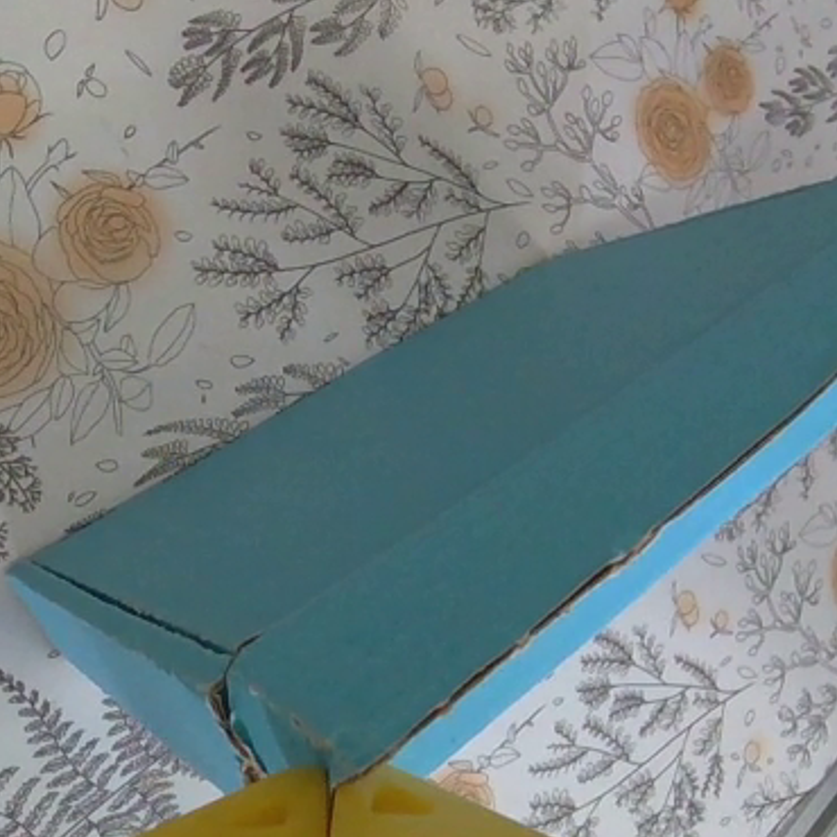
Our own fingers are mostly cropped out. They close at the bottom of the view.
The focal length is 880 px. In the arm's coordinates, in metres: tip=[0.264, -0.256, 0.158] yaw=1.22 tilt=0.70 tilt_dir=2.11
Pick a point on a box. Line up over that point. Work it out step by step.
Box: at (335, 596)
Where the gripper would land: (235, 758)
Gap right in the picture ≈ 0.012 m
Gap up in the picture ≈ 0.022 m
Picture right, in the arm's axes = (cos(yaw), sin(yaw)) = (cos(1.22), sin(1.22)) = (0.344, 0.939)
Picture up, in the arm's axes = (-sin(yaw), cos(yaw)) = (-0.939, 0.344)
Move = gap right · picture right + gap up · picture up = 0.012 · (0.344, 0.939) + 0.022 · (-0.939, 0.344) = (-0.017, 0.019) m
Target = tip + move = (0.264, -0.256) + (-0.017, 0.019) = (0.247, -0.237) m
Distance to move = √((-0.017)² + 0.019²) = 0.025 m
Lined up before moving (within 0.02 m)? 0.025 ≥ 0.02, so no
